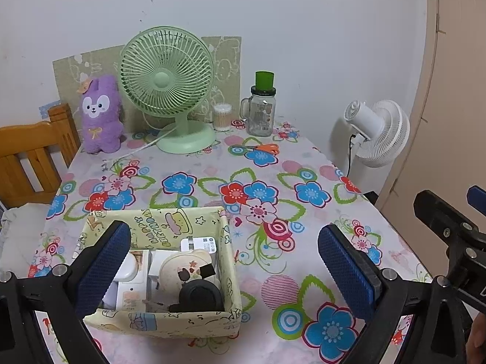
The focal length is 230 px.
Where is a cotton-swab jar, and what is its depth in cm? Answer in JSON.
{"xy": [222, 117], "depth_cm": 67.4}
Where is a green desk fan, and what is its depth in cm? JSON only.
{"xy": [168, 84], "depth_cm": 44.5}
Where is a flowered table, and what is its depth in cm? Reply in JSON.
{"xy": [297, 165], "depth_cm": 54.0}
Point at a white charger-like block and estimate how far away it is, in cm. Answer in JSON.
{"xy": [200, 244], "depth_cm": 28.5}
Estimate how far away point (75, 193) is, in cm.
44.5
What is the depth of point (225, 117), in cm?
67.7
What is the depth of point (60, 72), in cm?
52.5
